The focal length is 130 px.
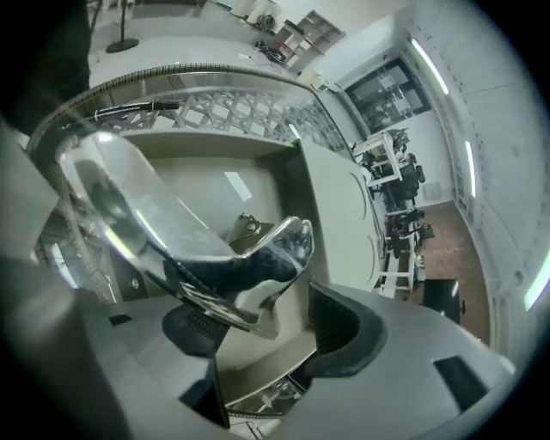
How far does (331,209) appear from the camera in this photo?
15.0 centimetres

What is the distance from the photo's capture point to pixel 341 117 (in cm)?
263.5

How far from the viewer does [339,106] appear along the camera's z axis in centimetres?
282.4

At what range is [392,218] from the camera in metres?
3.21

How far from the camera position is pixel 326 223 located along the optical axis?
14.0 cm

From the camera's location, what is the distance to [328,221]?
143 mm
